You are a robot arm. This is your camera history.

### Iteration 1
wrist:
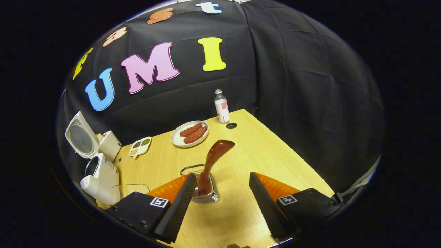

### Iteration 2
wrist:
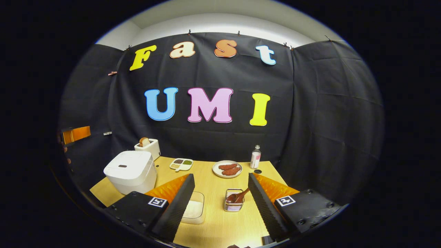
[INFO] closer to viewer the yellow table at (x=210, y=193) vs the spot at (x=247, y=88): the yellow table at (x=210, y=193)
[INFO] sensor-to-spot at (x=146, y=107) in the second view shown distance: 788 millimetres
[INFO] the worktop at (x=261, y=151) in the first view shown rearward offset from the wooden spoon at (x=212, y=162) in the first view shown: 174 millimetres
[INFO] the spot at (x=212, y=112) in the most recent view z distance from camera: 844 millimetres
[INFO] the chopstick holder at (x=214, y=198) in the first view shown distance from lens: 195 millimetres
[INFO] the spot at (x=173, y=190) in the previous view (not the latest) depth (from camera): 89 millimetres
